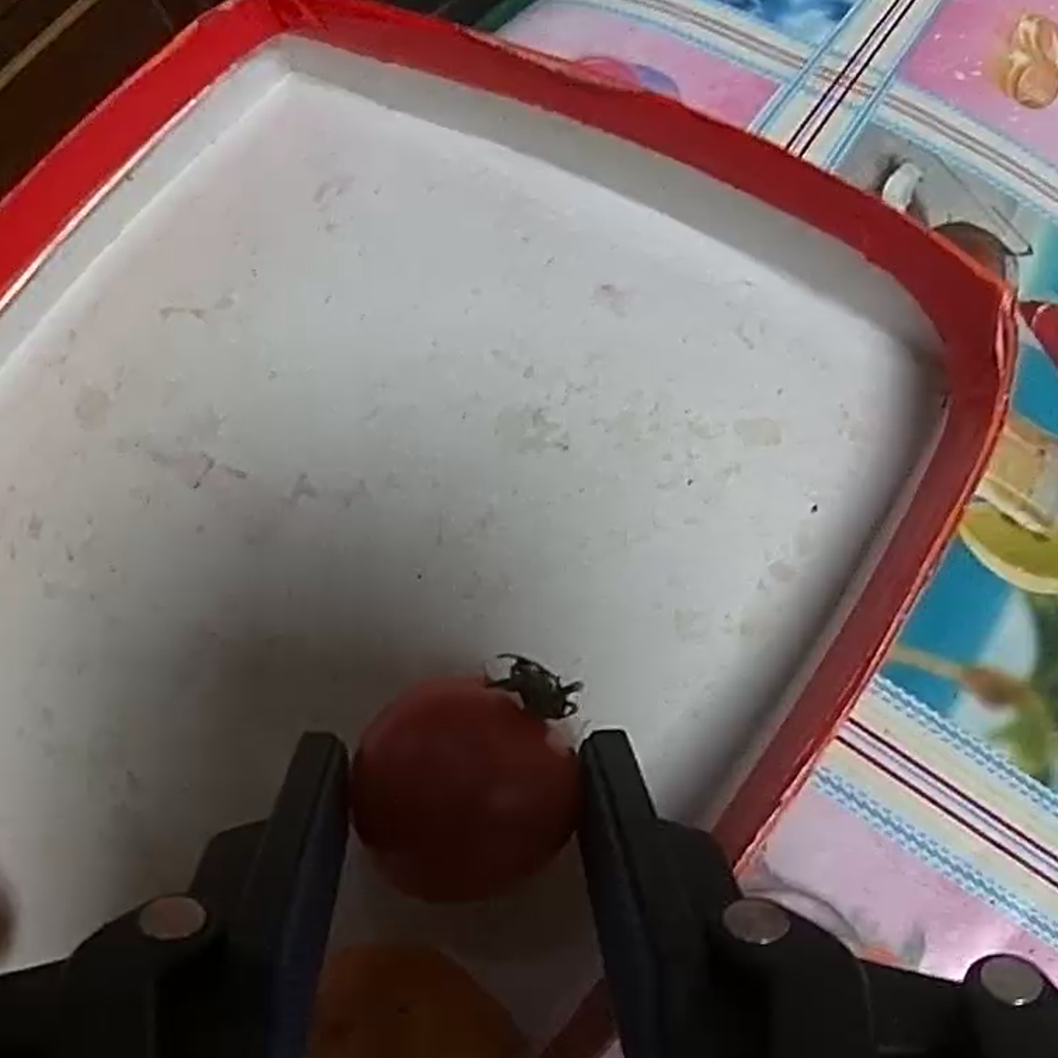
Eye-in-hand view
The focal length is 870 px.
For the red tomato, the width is 2.9 centimetres.
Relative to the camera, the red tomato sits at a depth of 10.4 centimetres.
